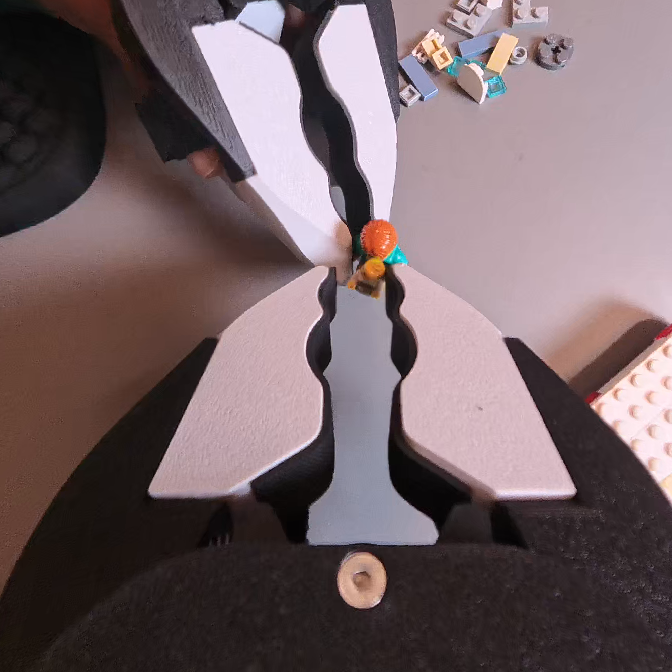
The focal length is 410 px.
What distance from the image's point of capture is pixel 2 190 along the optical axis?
20.1 centimetres

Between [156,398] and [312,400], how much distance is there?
0.100ft

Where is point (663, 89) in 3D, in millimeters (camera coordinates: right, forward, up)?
(149, 163, 112)

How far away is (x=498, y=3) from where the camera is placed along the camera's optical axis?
177 mm

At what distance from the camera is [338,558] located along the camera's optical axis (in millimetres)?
55

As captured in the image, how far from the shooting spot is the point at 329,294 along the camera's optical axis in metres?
0.116

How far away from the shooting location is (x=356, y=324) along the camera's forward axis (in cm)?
18.5

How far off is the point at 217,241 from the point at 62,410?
11.0 centimetres

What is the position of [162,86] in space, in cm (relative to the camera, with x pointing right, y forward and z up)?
(-4.7, 10.7, 6.8)

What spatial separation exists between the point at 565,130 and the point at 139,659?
8.60 inches

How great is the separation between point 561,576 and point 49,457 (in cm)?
22.9

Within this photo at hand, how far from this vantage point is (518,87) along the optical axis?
0.176 m

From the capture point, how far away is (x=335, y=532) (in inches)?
7.16

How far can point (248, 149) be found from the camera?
0.117m

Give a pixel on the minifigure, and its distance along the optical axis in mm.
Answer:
(373, 250), 130 mm
